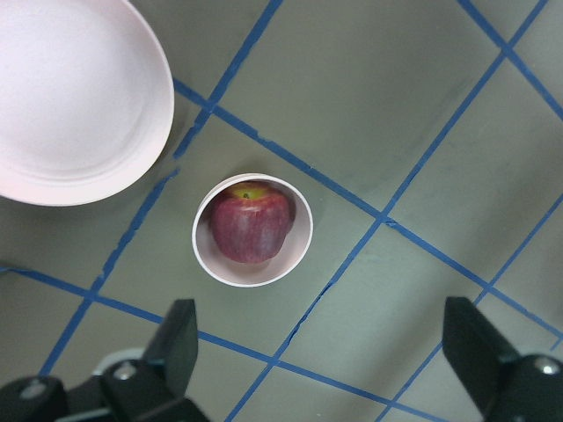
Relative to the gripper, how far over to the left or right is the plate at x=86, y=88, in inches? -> Estimate: 7.5 in to the left.
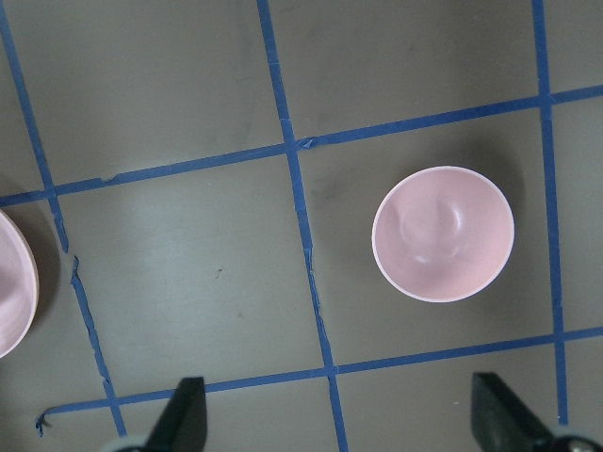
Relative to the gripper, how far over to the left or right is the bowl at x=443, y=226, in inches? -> Estimate: 4.7 in to the right.
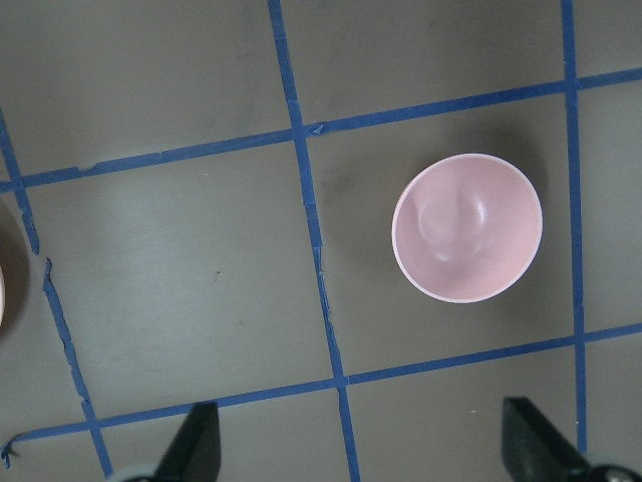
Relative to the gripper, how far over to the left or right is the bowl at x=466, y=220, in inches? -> Estimate: 4.5 in to the right.
